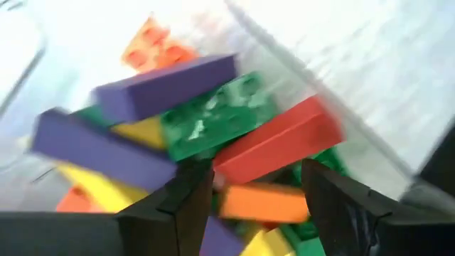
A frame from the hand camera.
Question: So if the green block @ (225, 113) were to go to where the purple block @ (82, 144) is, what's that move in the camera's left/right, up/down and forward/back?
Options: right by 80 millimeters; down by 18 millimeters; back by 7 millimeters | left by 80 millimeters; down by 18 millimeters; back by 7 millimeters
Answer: left by 80 millimeters; down by 18 millimeters; back by 7 millimeters

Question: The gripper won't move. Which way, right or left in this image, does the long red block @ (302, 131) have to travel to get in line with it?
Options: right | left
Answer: left

